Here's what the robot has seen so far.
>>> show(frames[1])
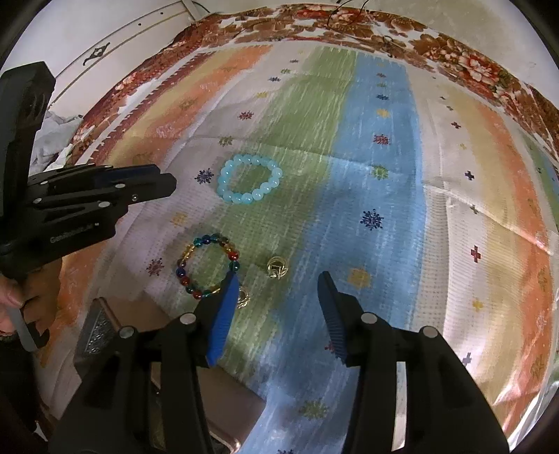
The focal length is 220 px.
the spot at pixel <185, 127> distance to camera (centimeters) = 28.9
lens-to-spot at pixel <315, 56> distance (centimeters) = 37.0
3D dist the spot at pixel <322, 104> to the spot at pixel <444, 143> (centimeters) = 19.3
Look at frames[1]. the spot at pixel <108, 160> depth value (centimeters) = 29.2
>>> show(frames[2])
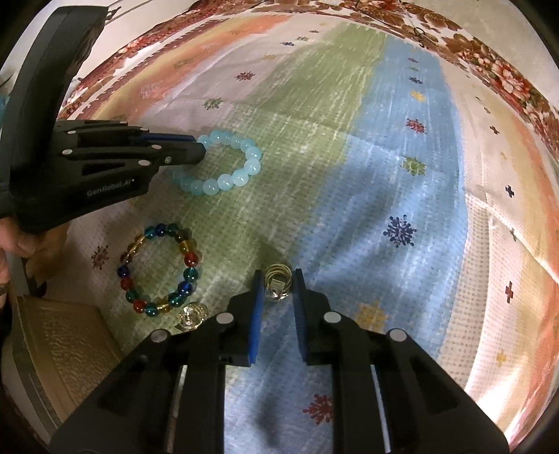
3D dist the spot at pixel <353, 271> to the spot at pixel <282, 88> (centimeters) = 18.2
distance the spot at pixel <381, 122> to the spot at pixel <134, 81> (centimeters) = 39.3
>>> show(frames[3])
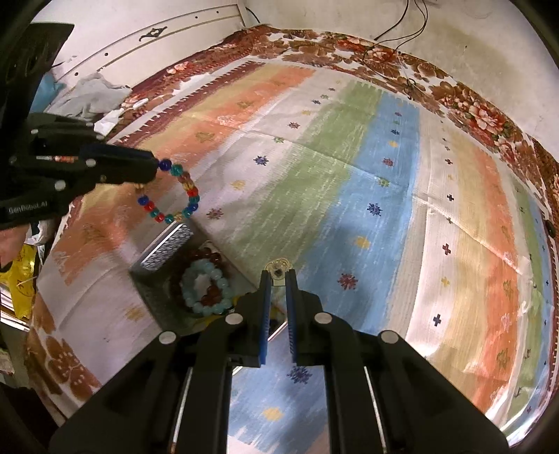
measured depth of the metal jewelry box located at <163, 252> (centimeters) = 20.4
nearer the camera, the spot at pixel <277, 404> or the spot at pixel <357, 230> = spot at pixel <277, 404>
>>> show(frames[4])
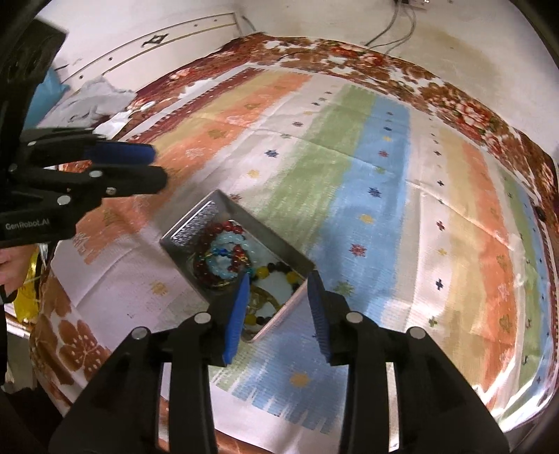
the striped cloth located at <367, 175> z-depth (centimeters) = 34.7
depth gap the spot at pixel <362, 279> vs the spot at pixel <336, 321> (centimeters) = 16.7
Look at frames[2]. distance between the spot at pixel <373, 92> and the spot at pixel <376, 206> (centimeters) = 14.4
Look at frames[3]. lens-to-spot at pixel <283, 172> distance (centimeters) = 32.3
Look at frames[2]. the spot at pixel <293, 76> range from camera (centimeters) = 19.5
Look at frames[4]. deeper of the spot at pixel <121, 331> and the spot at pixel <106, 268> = spot at pixel <106, 268>
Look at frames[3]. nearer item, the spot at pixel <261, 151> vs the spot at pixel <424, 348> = spot at pixel <424, 348>
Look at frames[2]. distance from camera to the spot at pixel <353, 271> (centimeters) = 11.7
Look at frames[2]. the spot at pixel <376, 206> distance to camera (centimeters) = 13.1
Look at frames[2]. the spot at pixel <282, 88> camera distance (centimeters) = 18.5
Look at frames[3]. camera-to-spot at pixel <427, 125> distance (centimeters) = 42.6
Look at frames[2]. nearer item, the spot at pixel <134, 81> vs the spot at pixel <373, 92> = spot at pixel <373, 92>
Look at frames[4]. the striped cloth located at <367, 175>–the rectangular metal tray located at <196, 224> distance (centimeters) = 28.8
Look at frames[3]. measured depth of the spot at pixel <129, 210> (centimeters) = 27.0
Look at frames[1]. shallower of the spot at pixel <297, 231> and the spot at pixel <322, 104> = spot at pixel <297, 231>
